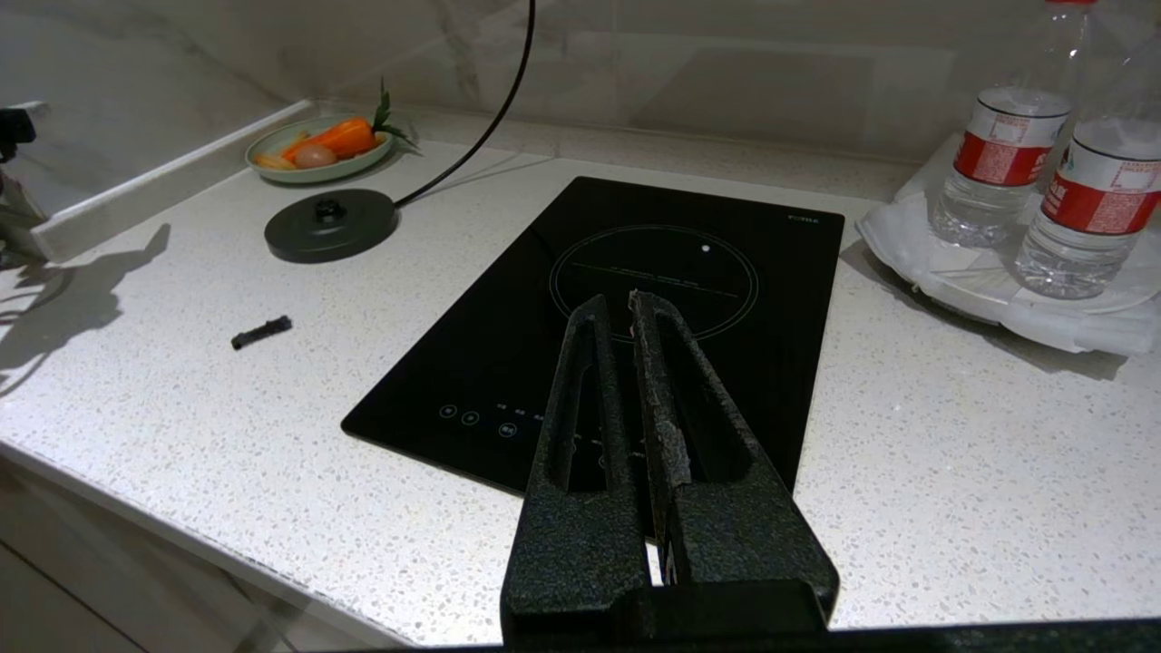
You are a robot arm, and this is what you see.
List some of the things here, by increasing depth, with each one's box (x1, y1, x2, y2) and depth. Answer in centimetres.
clear plastic water bottle: [1016, 35, 1161, 299], 39.2 cm
clear plastic water bottle: [930, 0, 1096, 247], 44.7 cm
white tray: [857, 138, 1161, 355], 46.2 cm
black induction cooktop: [342, 177, 844, 492], 52.7 cm
brown egg: [295, 143, 337, 169], 73.9 cm
orange carrot: [281, 117, 378, 162], 76.4 cm
green plate: [245, 114, 394, 184], 80.9 cm

